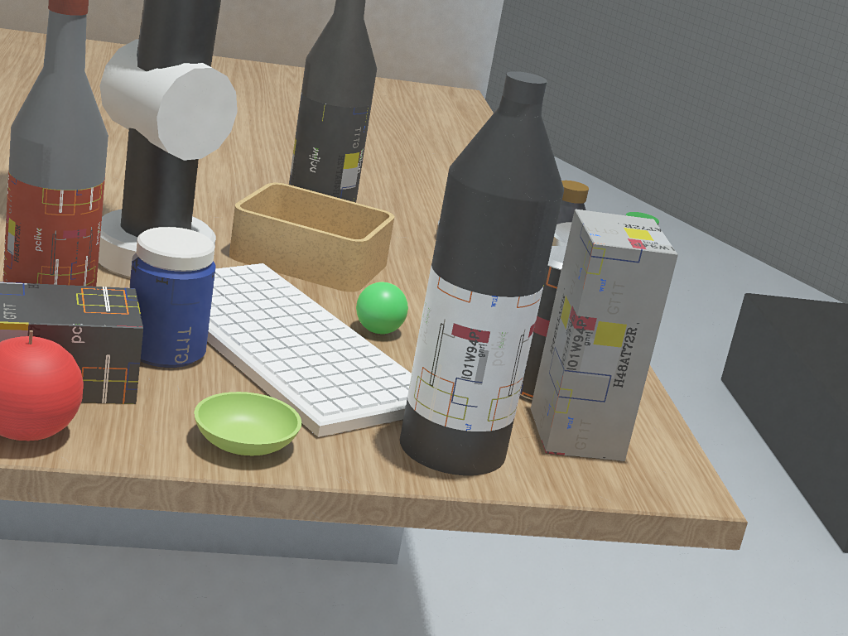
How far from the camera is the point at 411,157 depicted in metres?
1.86

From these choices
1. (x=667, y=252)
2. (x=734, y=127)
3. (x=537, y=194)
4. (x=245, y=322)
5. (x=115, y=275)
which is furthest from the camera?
(x=734, y=127)

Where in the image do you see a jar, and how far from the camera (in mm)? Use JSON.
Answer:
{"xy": [173, 294], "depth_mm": 1160}

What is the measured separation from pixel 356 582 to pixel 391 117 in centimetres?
92.4

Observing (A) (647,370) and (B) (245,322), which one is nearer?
(A) (647,370)

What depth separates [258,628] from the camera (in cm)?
236.4

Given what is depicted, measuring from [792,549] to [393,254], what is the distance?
1678 millimetres

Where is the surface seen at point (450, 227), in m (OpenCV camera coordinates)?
(0.020, -0.067, 1.047)

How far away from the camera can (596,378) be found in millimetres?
1141

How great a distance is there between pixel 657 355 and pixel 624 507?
2636mm

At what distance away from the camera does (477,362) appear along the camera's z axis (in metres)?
1.07

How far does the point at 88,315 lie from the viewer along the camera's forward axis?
43.38 inches

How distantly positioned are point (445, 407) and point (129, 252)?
406mm

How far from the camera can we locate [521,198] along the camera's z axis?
3.342 feet

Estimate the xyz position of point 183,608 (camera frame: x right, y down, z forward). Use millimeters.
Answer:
(-407, 491, 2381)

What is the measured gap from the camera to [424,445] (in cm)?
110.9

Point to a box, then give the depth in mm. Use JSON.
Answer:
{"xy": [601, 334], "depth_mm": 1125}

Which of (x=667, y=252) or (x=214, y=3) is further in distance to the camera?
(x=214, y=3)

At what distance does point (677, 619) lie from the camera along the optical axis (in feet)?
8.53
